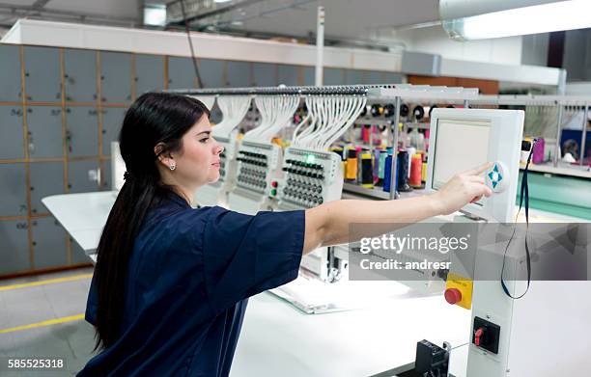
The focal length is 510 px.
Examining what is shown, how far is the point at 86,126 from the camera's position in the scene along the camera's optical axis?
16.4ft

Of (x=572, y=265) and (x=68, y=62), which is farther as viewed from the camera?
(x=68, y=62)

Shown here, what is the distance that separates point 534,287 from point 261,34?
7681 mm

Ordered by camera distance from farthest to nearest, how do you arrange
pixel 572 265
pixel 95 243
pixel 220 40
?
1. pixel 220 40
2. pixel 95 243
3. pixel 572 265

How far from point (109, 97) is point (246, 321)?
12.8ft

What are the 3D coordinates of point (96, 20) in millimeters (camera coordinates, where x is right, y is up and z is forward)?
(-2816, 2372, 7219)

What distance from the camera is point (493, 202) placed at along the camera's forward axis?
4.02 feet

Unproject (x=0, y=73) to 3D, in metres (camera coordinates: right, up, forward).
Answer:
(-2.62, 1.02, 4.55)

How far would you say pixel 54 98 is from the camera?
4.82 meters

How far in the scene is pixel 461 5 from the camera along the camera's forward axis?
64.1 inches

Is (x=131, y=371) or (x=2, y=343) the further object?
(x=2, y=343)

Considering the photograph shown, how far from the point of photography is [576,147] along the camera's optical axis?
5676 mm

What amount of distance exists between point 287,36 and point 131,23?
101 inches

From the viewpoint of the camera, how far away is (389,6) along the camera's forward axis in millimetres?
7078

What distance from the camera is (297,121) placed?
390 cm

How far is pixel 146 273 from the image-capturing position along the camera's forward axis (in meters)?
1.06

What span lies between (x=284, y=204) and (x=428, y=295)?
0.74 metres

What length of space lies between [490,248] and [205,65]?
4707 millimetres

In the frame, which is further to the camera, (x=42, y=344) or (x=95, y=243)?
(x=42, y=344)

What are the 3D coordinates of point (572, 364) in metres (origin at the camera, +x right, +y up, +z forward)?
(0.78, -0.50, 1.44)

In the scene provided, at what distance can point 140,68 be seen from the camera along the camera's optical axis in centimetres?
520

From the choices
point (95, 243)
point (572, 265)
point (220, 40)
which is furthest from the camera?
point (220, 40)

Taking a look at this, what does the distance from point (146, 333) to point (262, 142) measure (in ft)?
4.96
